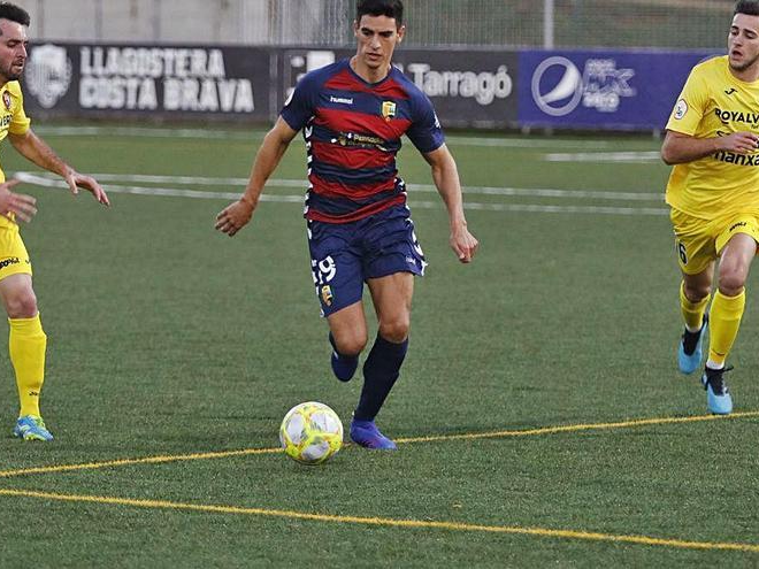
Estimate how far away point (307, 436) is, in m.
14.992
